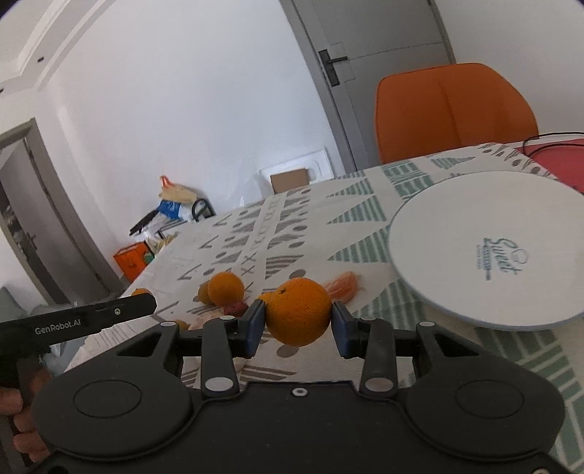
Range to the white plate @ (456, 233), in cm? 22.8 cm
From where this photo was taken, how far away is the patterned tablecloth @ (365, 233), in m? 0.296 m
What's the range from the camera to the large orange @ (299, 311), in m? 0.117 m
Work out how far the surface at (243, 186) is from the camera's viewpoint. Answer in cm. 166.2 cm
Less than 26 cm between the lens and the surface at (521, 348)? yes
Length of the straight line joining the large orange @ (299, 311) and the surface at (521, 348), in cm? 14.7 cm
